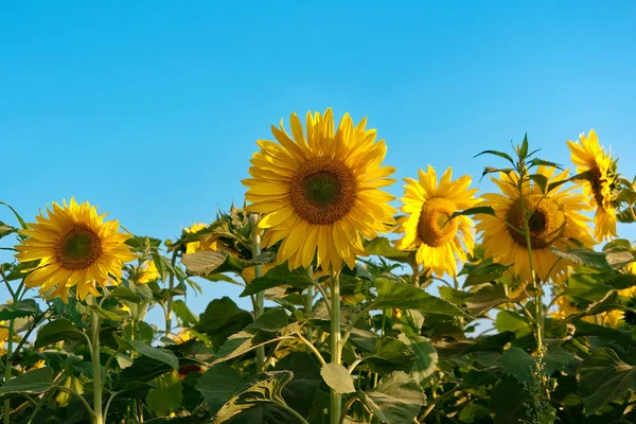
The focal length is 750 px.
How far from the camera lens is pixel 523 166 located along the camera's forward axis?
3.31 m

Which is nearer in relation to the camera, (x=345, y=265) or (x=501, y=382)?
(x=345, y=265)

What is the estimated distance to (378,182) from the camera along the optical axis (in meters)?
2.62

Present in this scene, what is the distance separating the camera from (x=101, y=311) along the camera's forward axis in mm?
3105

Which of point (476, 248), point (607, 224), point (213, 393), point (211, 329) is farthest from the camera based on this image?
point (476, 248)

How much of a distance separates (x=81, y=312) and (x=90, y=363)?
239 mm

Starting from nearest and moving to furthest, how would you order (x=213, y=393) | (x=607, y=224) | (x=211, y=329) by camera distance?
(x=213, y=393), (x=211, y=329), (x=607, y=224)

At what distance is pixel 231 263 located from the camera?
3.02 metres

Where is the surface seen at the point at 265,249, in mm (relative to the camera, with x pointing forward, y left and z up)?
(3480, 244, -175)

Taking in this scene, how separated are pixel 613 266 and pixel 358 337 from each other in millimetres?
1323

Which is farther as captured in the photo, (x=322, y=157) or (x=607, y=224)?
(x=607, y=224)

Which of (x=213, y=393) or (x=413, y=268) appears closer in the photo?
(x=213, y=393)

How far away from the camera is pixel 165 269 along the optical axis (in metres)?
3.94

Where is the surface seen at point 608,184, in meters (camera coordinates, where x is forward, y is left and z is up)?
(3.71, -1.45, 0.13)

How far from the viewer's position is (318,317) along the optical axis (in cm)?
299

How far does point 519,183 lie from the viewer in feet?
10.9

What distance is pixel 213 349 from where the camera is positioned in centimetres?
350

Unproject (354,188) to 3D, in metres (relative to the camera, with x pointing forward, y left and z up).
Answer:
(2.67, -0.13, 0.09)

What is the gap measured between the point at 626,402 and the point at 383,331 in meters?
1.30

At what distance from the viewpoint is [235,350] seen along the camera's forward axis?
231 cm

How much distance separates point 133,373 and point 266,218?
956 millimetres

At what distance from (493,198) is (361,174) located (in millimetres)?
1494

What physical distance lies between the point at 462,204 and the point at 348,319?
1.47 metres
